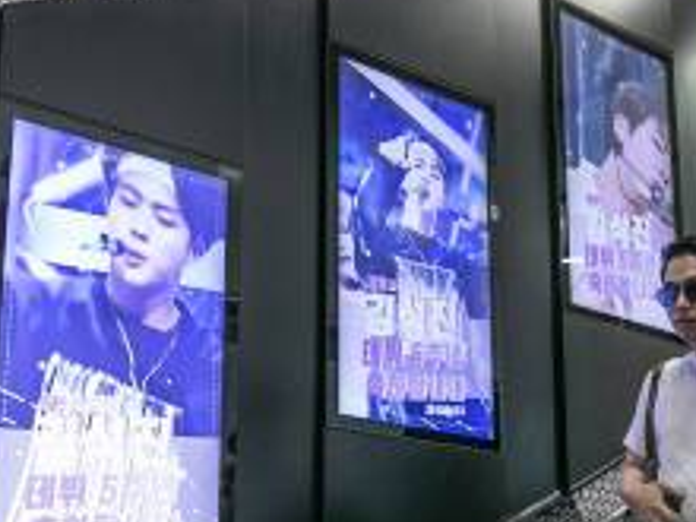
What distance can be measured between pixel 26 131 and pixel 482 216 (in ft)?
4.78

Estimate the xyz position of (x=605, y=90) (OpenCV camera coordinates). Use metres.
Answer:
(0.88, -0.57, 4.18)

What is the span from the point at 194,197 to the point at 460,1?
51.3 inches

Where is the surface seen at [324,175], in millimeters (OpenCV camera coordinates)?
(-64, -223, 3233)

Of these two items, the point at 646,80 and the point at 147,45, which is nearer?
the point at 147,45

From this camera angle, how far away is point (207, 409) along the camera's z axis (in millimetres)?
2798

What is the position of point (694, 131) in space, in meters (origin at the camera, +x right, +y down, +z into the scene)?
(1.28, -0.47, 4.52)

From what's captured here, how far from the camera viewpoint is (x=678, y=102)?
14.7 ft

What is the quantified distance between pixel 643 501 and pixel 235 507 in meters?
0.96

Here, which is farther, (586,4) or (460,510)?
(586,4)

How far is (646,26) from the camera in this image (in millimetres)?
4478

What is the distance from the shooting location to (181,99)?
2.97 m

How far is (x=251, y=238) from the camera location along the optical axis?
3.02 metres

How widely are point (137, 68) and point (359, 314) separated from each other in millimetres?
851

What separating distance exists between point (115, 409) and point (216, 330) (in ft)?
1.13

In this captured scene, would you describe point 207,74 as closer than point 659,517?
No

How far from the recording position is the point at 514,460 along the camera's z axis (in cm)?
341

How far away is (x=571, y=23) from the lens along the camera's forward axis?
4135mm

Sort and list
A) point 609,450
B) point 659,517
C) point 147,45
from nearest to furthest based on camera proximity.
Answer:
point 659,517 → point 147,45 → point 609,450

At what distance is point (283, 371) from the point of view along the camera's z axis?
2.97m

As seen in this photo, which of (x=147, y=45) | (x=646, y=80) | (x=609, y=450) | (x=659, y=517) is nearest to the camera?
(x=659, y=517)

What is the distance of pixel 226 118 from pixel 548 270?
1214 millimetres

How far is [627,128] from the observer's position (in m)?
4.21
